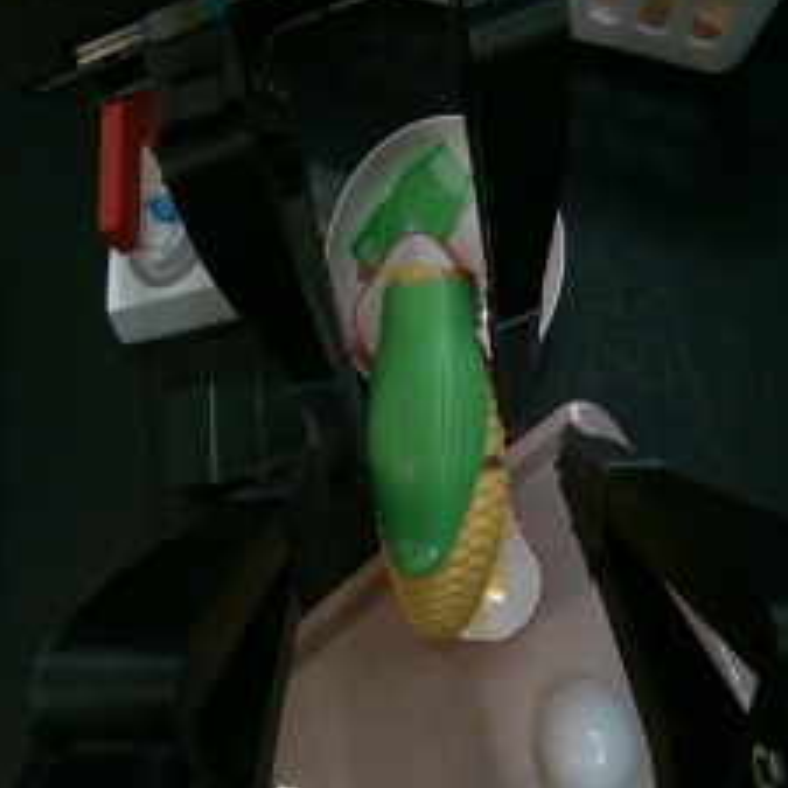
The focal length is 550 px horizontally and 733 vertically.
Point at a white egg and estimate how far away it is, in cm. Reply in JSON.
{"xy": [586, 740], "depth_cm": 21.3}
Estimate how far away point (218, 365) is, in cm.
29.4
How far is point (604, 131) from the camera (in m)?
0.288
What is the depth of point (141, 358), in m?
0.303
